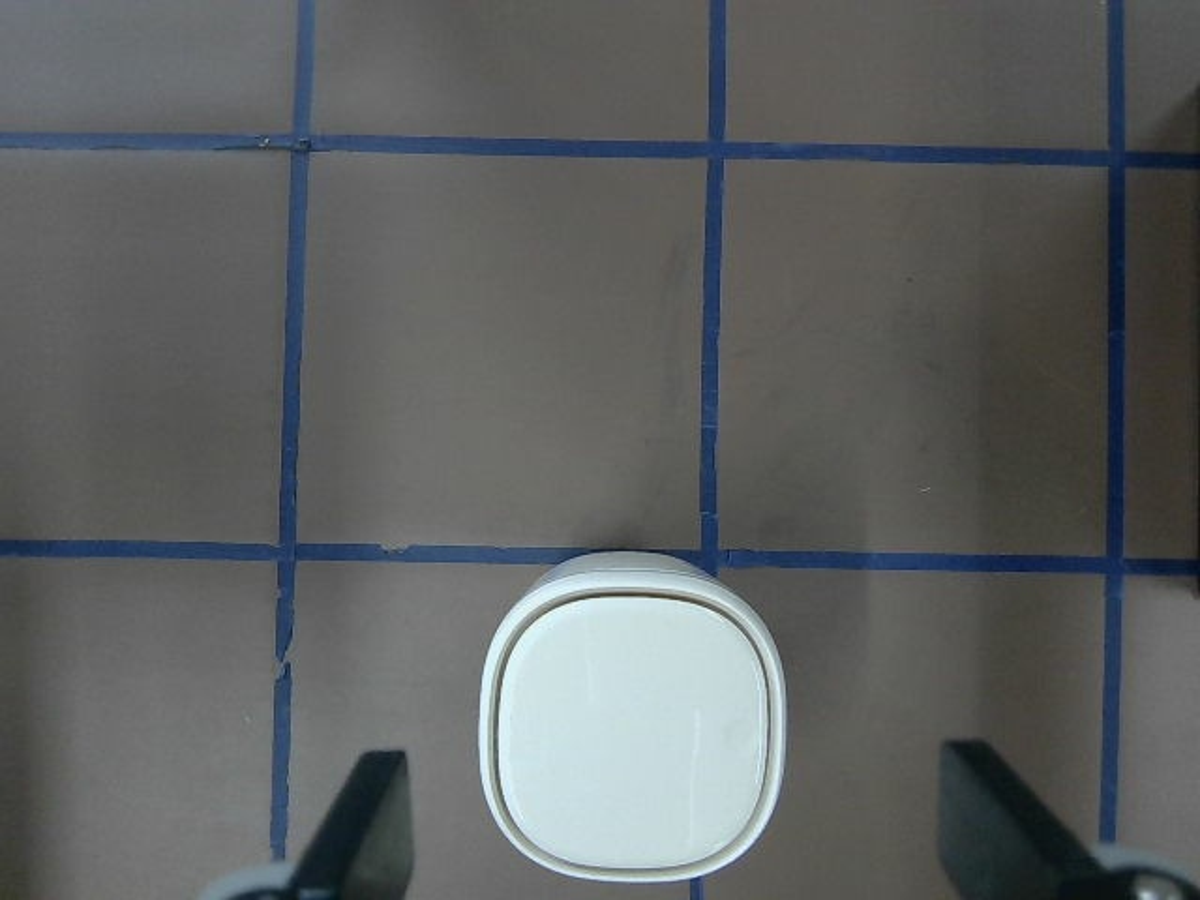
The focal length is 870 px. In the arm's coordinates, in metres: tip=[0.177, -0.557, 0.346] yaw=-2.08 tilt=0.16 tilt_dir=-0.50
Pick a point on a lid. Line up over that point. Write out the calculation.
Lid: at (630, 707)
Spot straight below the gripper: (636, 621)
Gap right in the image ≈ -0.003 m
Gap up in the image ≈ -0.037 m
Image right, in the arm's axes = (cos(yaw), sin(yaw)) = (cos(-2.08), sin(-2.08)) = (-0.487, -0.873)
Image up, in the arm's axes = (-sin(yaw), cos(yaw)) = (0.873, -0.487)
Move = gap right × image right + gap up × image up = -0.003 × (-0.487, -0.873) + (-0.037) × (0.873, -0.487) = (-0.031, 0.021) m
Target = tip + move = (0.177, -0.557) + (-0.031, 0.021) = (0.146, -0.536) m
Distance to move = √((-0.031)² + 0.021²) = 0.037 m
Already lined up (within 0.02 m)? 0.037 ≥ 0.02, so no
